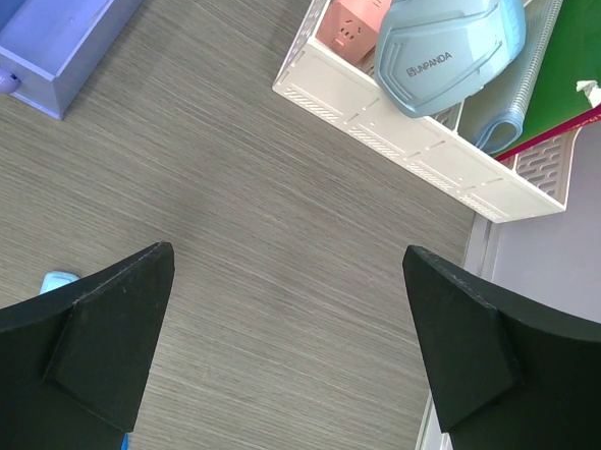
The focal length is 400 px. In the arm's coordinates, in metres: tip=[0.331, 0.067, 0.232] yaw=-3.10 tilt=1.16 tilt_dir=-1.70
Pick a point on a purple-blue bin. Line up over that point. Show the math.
Purple-blue bin: pixel (44, 19)
Going straight down, the gripper lands at: (194, 283)
Offset right in the picture ≈ -0.142 m
Offset up in the picture ≈ 0.211 m
Picture right, in the arm's axes = (cos(yaw), sin(yaw)) = (cos(-3.10), sin(-3.10)) = (-0.999, -0.042)
Picture up, in the arm's axes = (-sin(yaw), cos(yaw)) = (0.042, -0.999)
Move = offset right · picture right + offset up · picture up = -0.142 · (-0.999, -0.042) + 0.211 · (0.042, -0.999) = (0.151, -0.205) m
Goal = tip + move = (0.331, 0.067) + (0.151, -0.205) = (0.482, -0.138) m
Length of the move = √(0.151² + (-0.205)²) = 0.255 m
Lined up to begin with (within 0.02 m)? 0.255 ≥ 0.02, so no
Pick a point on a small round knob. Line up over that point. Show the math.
Small round knob: pixel (3, 82)
Going straight down, the gripper lands at: (194, 283)
Offset right in the picture ≈ -0.150 m
Offset up in the picture ≈ 0.130 m
Picture right, in the arm's axes = (cos(yaw), sin(yaw)) = (cos(-3.10), sin(-3.10)) = (-0.999, -0.042)
Picture up, in the arm's axes = (-sin(yaw), cos(yaw)) = (0.042, -0.999)
Move = offset right · picture right + offset up · picture up = -0.150 · (-0.999, -0.042) + 0.130 · (0.042, -0.999) = (0.155, -0.124) m
Goal = tip + move = (0.331, 0.067) + (0.155, -0.124) = (0.486, -0.057) m
Length of the move = √(0.155² + (-0.124)²) = 0.198 m
Lined up to begin with (within 0.02 m)? 0.198 ≥ 0.02, so no
